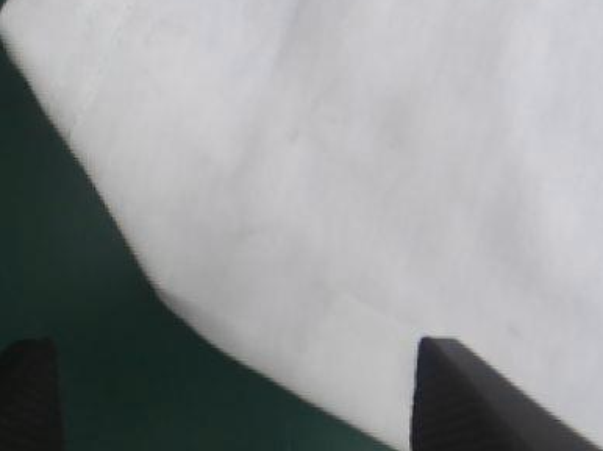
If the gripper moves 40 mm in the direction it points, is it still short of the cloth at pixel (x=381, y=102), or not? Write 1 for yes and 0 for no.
1
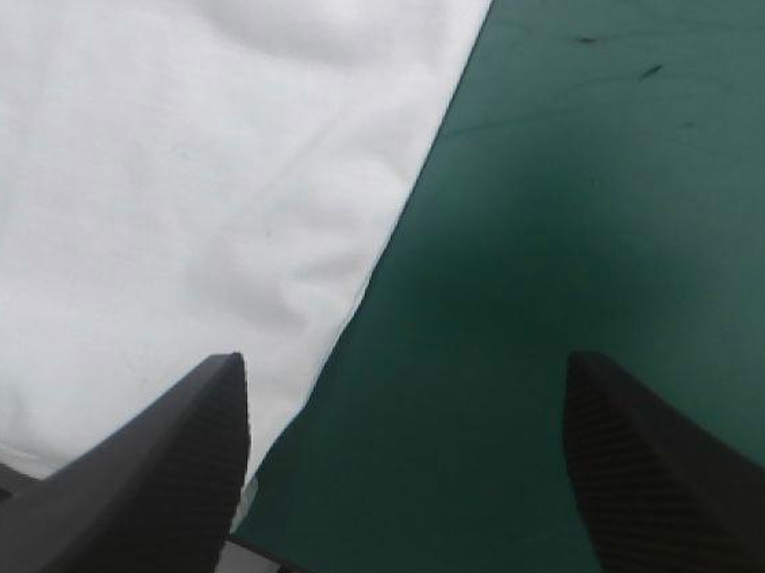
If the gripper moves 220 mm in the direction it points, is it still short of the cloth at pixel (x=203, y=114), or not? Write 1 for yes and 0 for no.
0
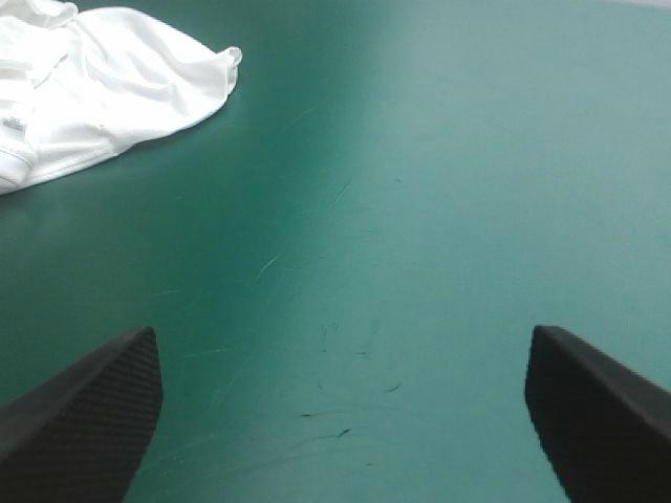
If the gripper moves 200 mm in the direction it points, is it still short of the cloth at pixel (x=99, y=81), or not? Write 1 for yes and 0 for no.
1
